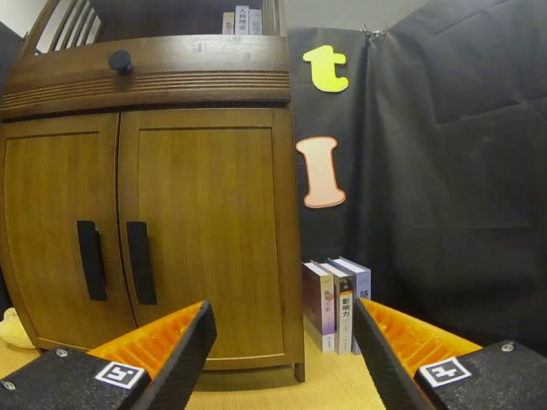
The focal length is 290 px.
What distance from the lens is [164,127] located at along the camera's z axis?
40.8 cm

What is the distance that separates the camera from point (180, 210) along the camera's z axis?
0.421 m

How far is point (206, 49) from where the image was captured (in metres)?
0.418

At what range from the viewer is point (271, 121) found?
1.439 feet

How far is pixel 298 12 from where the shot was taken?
1.168m

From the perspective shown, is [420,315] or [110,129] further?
[420,315]

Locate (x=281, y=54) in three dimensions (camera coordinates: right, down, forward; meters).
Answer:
(0.012, -0.302, 0.445)

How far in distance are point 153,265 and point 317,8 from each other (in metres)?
1.547

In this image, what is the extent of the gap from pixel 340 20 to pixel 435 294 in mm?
1512

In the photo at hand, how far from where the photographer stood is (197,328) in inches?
5.08

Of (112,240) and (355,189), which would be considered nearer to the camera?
(112,240)

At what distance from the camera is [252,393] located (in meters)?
0.494

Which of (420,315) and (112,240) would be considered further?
(420,315)

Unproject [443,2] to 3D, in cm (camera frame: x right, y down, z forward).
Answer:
(64.8, -85.2, 67.2)

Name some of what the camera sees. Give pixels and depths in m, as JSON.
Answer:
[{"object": "shoe cabinet", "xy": [148, 223], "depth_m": 0.412}, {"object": "round knob", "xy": [121, 61], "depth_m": 0.339}]

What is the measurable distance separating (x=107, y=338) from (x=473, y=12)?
1405 millimetres

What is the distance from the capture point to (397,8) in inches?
42.33

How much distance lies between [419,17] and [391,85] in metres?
0.377
